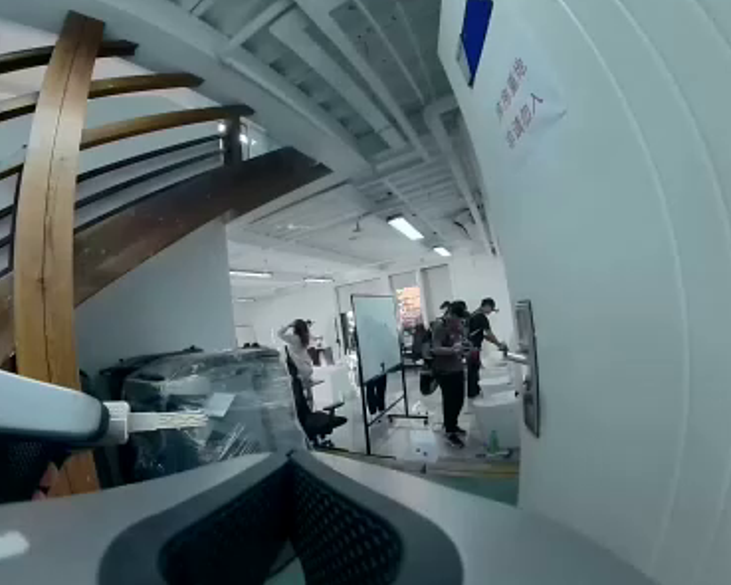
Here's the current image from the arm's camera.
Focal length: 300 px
the surface at (363, 90) vs the surface at (76, 421), which is further away
Format: JSON
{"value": "surface at (363, 90)"}
Guess how far the surface at (504, 463) is from the lens. Give it in m. Format: JSON
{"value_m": 2.32}
How far from the surface at (472, 268) is the surface at (504, 463) in m? Format: JSON
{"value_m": 3.27}
At what distance from the camera does the surface at (472, 268) appear in m? Format: JSON
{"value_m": 5.00}
Which sits further from the lens, the surface at (133, 308) or the surface at (282, 52)? Format: JSON
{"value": "surface at (133, 308)"}
what is distance of the surface at (506, 121) to the camera
Give it in m. Format: JSON
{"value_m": 0.64}
